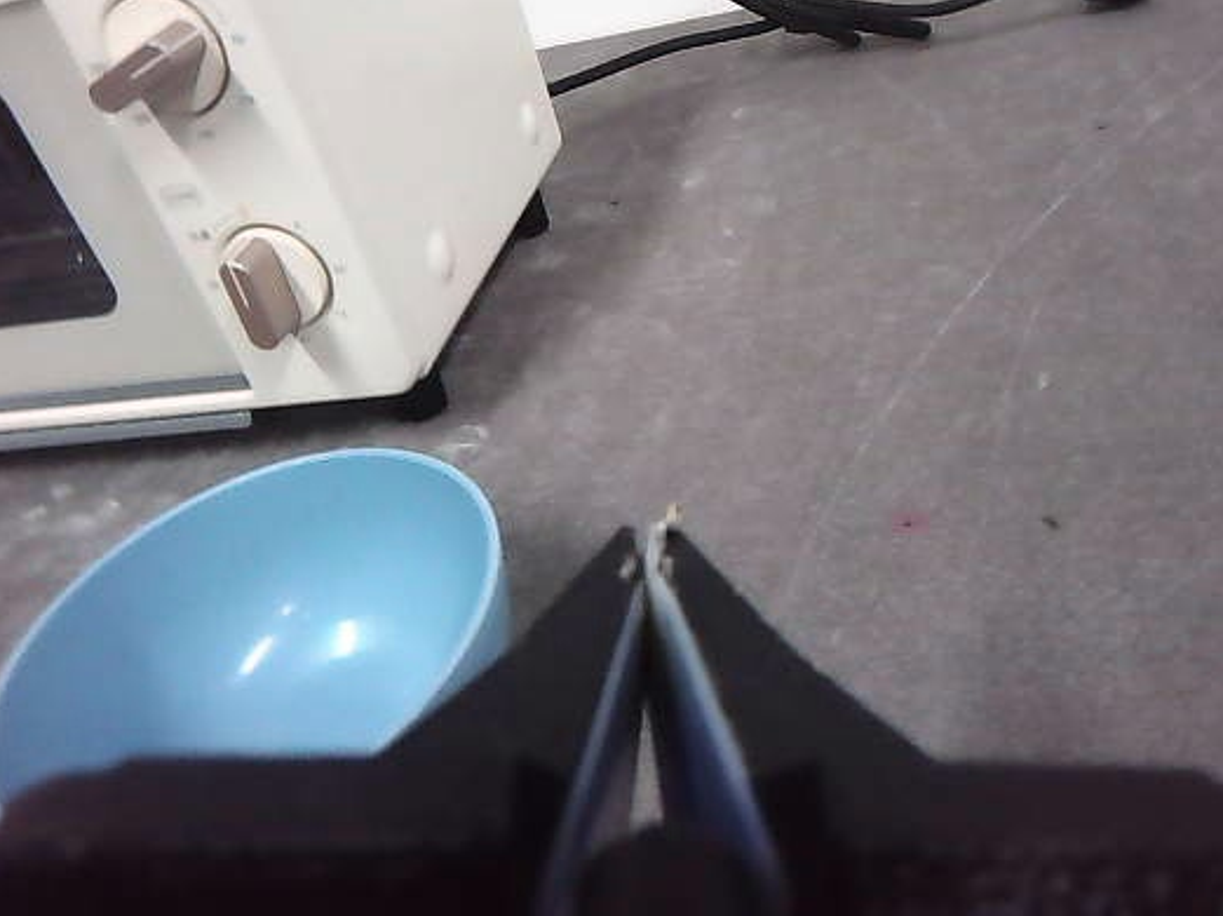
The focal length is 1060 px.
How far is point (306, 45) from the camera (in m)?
0.317
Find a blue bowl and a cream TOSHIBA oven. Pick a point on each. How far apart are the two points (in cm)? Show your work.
Blue bowl: pixel (257, 642), depth: about 29.6 cm
Cream TOSHIBA oven: pixel (207, 139), depth: about 31.8 cm
Difference across the image: about 14.6 cm
Depth difference = 31.8 - 29.6 = 2.2 cm
Straight-line distance = sqrt(difference across the image^2 + depth difference^2) = sqrt(14.6^2 + 2.2^2) = 14.8 cm
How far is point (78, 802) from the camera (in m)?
0.054
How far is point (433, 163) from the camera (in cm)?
38.8
